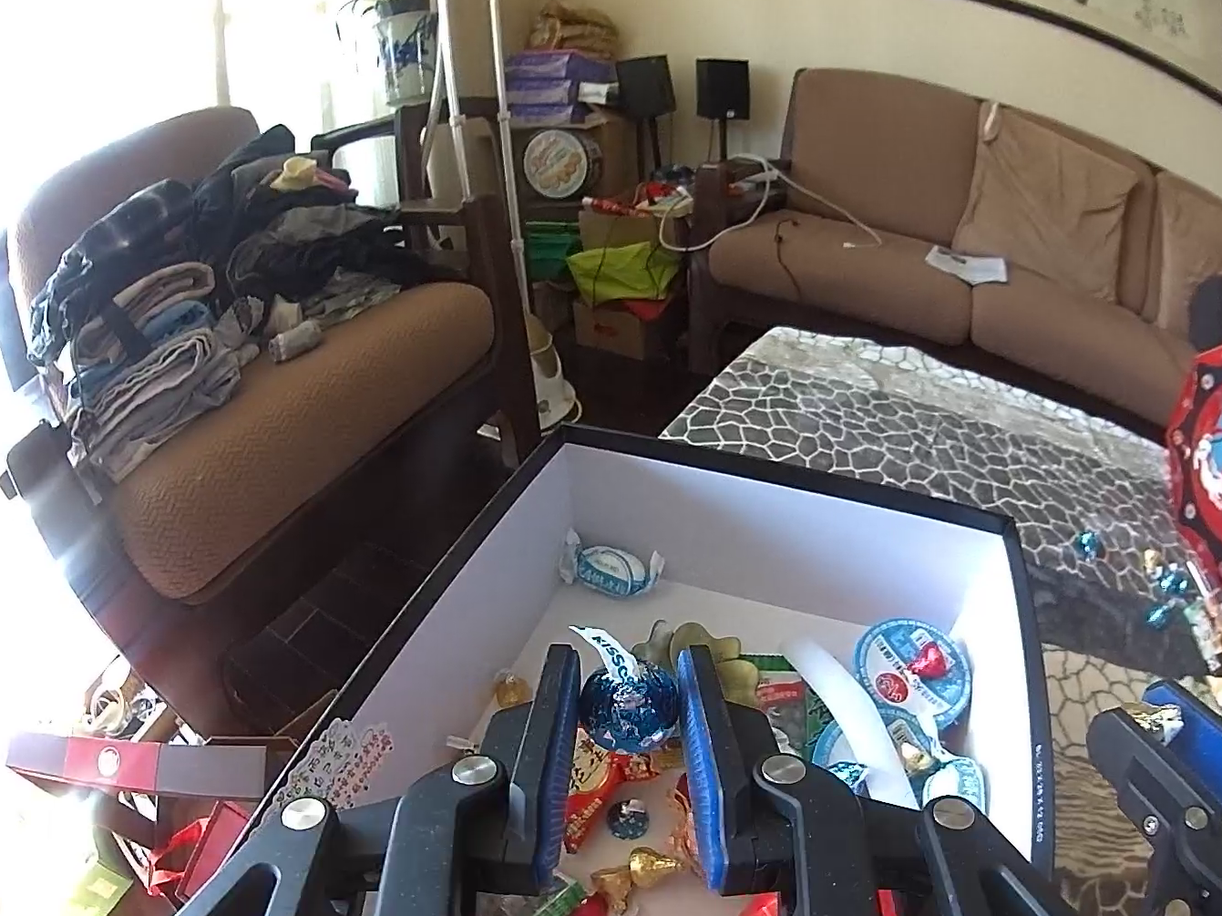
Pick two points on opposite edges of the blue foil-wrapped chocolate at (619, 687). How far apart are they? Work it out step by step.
Physical size ≈ 1.8 cm
Edges: (582, 692), (674, 682)
Size in the image = sqrt((674 - 582)^2 + (692 - 682)^2) = 93 px
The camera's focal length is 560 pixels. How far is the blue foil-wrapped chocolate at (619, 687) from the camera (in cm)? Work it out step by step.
Depth = focal length * physical size / size in the image = 560 * 1.8 / 93 = 10.8 cm
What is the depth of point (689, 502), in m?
0.345
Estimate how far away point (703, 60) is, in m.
1.345
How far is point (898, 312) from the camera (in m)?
1.039
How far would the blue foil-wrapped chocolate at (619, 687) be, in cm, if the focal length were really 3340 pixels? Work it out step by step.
Depth = focal length * physical size / size in the image = 3340 * 1.8 / 93 = 64.6 cm
